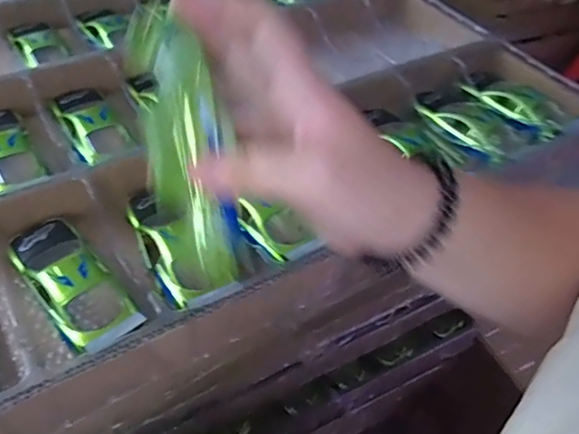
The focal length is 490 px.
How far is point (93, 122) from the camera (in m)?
0.44
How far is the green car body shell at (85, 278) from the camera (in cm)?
34.4
